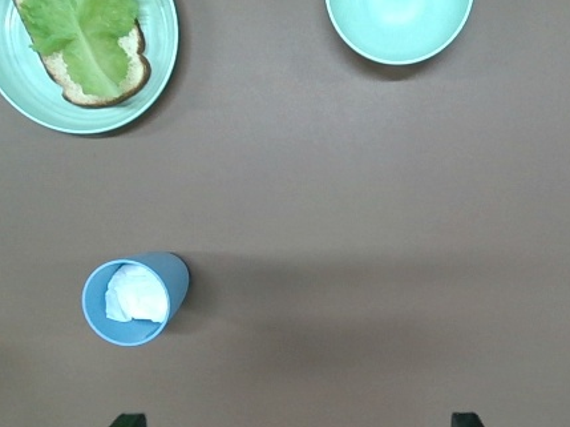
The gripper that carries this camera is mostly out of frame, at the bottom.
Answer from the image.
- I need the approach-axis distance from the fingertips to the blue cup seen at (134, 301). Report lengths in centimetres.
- 33.3 cm
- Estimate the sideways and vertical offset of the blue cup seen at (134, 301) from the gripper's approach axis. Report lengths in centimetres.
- Left by 18.4 cm, then down by 3.7 cm
